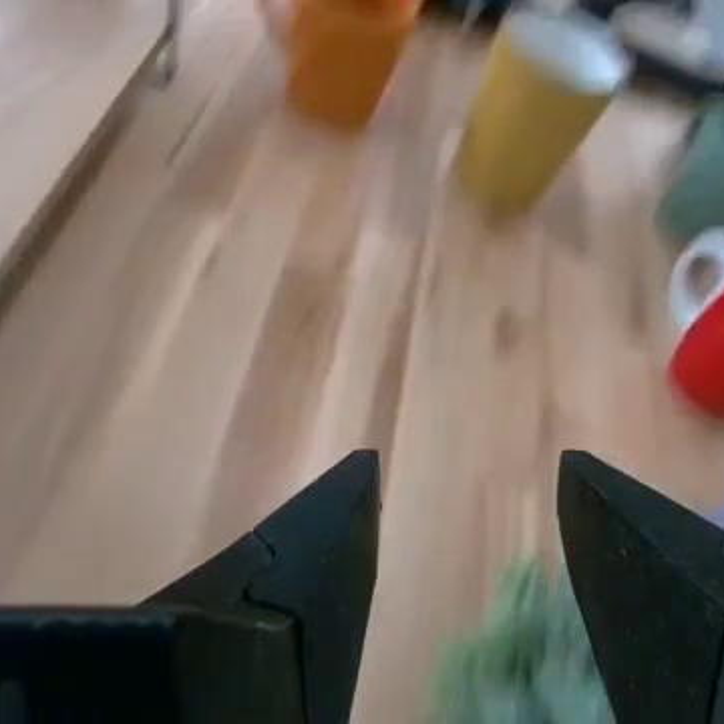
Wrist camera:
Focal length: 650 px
Operator: quick check: the orange mug at (340, 37) left or right of the tool tip
Robot: left
Operator: how much further does the gripper need to advance to be level with the orange mug at (340, 37)
Robot: ~38.3 centimeters
